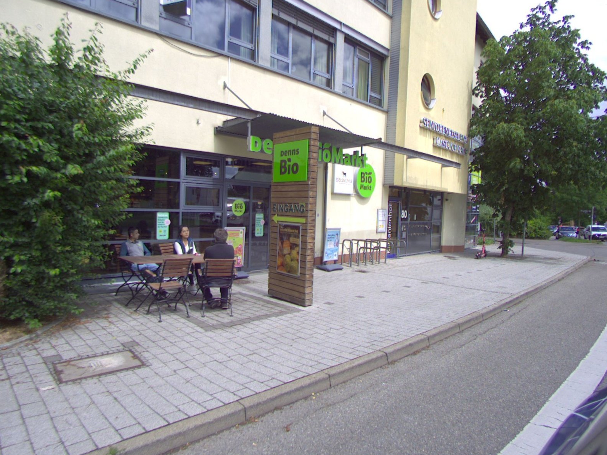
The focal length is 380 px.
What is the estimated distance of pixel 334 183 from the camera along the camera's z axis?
38.8ft

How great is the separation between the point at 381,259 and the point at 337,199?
2.85 metres

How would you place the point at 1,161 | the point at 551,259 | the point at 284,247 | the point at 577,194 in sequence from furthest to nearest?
the point at 577,194 > the point at 551,259 > the point at 284,247 > the point at 1,161

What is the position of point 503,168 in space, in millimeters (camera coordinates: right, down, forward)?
(8909, -2531, 17690)

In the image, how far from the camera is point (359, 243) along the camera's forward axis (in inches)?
500

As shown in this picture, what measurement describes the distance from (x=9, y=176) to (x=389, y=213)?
12.5 metres

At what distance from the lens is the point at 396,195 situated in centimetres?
1787

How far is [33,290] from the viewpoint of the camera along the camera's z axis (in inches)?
178

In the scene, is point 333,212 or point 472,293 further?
point 333,212

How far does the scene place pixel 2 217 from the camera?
430 centimetres

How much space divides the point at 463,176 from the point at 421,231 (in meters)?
3.29

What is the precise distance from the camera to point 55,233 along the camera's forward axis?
4564 mm

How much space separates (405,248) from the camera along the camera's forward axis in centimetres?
1562

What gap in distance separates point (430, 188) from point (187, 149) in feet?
38.6

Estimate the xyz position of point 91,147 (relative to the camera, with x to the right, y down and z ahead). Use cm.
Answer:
(-267, -98, 463)

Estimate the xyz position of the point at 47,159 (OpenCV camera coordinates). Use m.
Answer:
(-2.83, -0.72, 4.04)

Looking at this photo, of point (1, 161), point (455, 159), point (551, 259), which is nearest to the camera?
point (1, 161)

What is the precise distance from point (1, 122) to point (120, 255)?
2792 millimetres

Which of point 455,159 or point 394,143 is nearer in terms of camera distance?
point 394,143

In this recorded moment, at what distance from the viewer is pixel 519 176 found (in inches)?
703

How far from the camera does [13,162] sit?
4096 millimetres

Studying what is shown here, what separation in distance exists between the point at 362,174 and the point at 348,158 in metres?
2.95

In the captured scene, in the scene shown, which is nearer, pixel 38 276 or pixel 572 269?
pixel 38 276
